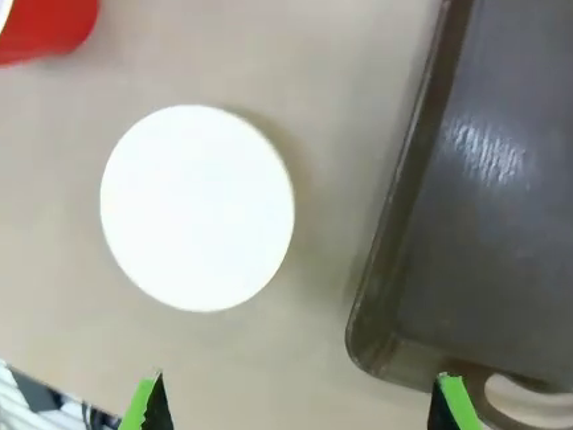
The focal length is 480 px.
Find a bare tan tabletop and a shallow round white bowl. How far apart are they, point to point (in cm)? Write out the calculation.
Bare tan tabletop: at (301, 33), depth ≈ 26.0 cm
Shallow round white bowl: at (197, 208), depth ≈ 25.0 cm
Offset across the image ≈ 11.8 cm
Depth offset = 26.0 - 25.0 = 1.0 cm
Total distance = √(offset across the image² + depth offset²) = √(11.8² + 1.0²) = 11.8 cm
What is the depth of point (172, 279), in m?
0.265
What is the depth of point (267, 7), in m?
0.258
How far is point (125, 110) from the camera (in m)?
0.293
